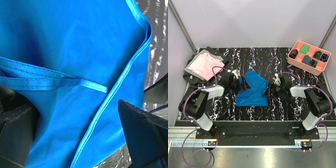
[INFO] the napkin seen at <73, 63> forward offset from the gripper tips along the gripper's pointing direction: 0.045m
